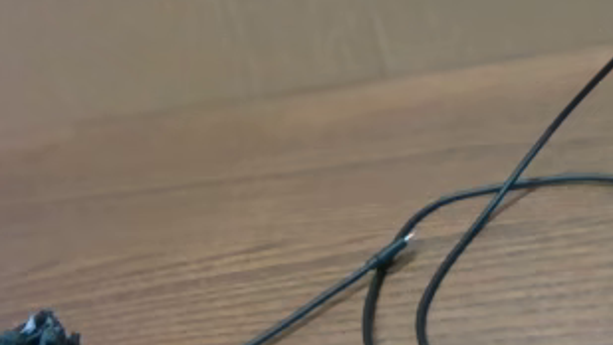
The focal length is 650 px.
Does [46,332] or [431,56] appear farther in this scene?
[431,56]

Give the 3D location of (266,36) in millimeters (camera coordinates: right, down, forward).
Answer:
(-38, -139, 659)

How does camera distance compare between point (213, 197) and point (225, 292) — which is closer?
point (225, 292)

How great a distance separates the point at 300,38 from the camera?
2.130 feet

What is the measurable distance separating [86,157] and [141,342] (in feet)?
1.075

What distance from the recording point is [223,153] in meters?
0.602

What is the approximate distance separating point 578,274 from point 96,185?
1.462 ft

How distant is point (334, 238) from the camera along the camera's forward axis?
0.435m

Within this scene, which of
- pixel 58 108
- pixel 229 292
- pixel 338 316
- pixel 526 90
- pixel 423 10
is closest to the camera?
pixel 338 316

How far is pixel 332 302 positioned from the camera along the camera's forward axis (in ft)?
1.255

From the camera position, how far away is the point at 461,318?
13.30 inches

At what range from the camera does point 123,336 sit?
420 mm

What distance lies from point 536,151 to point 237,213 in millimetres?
227

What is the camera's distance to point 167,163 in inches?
24.48

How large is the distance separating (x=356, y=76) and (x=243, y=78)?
12.4 cm

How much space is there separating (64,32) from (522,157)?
1.719 ft

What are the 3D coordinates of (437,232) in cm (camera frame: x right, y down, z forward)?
(8.4, 3.8, 40.6)

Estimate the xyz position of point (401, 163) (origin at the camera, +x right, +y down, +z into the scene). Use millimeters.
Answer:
(74, -7, 491)

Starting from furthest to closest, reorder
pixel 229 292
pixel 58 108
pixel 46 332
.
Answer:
pixel 58 108, pixel 229 292, pixel 46 332

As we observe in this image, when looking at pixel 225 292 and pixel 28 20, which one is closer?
pixel 225 292

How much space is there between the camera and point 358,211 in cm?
45.4

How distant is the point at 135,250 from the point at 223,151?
136mm

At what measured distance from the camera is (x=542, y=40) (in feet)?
1.878
